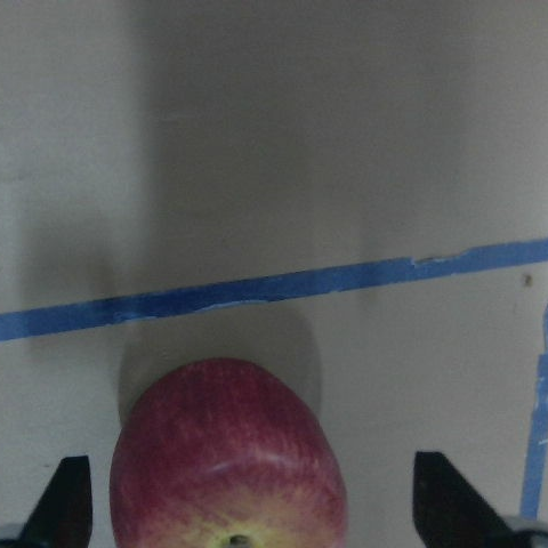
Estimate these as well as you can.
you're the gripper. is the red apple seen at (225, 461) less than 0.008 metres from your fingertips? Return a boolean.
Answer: False
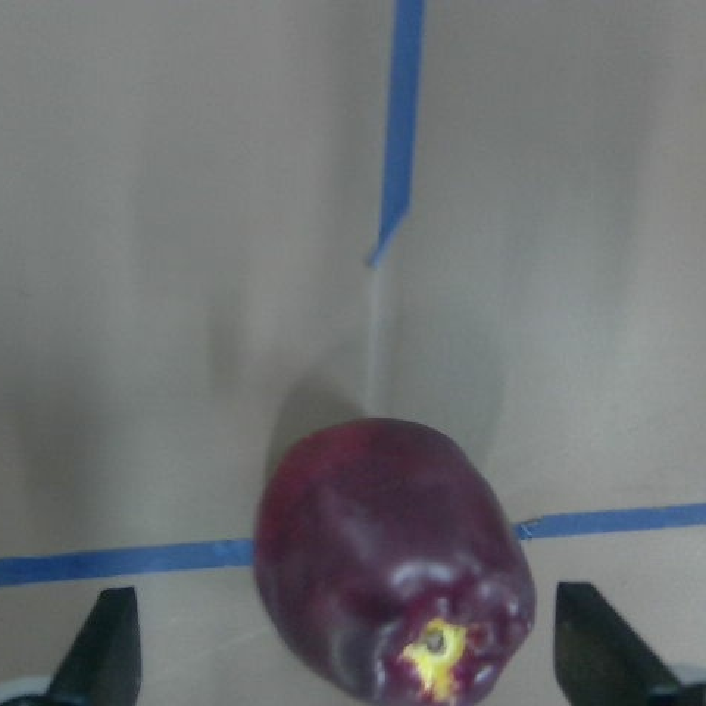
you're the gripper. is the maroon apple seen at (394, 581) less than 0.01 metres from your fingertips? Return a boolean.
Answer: False
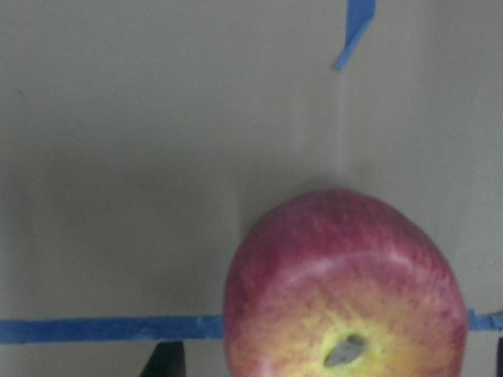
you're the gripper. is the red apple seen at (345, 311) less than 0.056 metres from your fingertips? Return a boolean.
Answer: True
